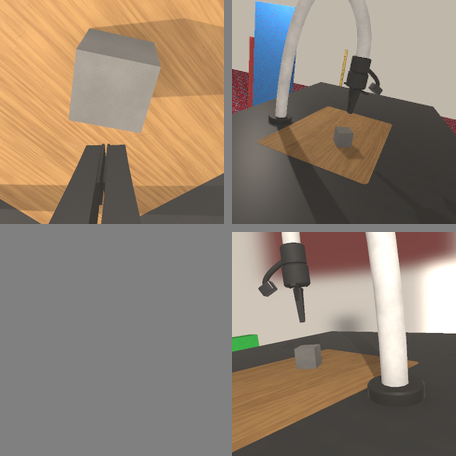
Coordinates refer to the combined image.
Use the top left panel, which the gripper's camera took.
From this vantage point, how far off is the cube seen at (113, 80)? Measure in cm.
15.3 cm.
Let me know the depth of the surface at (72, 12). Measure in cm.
The camera is 18.2 cm from the surface at (72, 12).
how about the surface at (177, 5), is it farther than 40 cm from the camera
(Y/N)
N
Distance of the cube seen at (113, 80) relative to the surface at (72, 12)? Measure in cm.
I get 6.9 cm.
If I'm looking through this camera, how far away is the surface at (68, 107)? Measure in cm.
22.8 cm, roughly.
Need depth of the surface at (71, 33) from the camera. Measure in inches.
Somewhere near 7.5 in.
